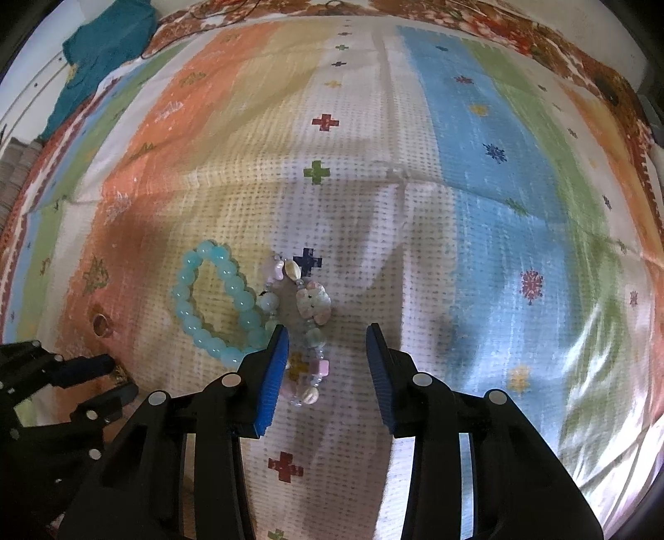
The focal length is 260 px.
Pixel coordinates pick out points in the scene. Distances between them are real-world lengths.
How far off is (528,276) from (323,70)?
257 millimetres

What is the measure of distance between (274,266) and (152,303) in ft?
0.300

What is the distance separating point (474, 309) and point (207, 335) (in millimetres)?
149

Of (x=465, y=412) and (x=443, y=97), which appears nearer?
(x=465, y=412)

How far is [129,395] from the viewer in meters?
0.115

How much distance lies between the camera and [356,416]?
0.110 metres

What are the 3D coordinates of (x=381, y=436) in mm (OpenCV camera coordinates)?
(24, 80, 104)

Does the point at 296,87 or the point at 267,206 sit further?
the point at 296,87

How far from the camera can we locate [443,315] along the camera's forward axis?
12.3 centimetres

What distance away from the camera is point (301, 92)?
187 mm

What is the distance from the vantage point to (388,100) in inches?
7.02

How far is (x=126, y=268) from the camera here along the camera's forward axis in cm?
14.9

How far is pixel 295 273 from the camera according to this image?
0.137 metres

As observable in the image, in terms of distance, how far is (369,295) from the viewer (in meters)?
0.130

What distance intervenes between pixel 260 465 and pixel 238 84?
325mm

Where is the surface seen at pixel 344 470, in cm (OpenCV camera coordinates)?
(0.6, 9.9, 10.0)

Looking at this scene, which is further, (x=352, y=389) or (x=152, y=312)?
(x=152, y=312)

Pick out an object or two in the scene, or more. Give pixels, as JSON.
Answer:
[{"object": "charm bracelet", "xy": [309, 327]}]
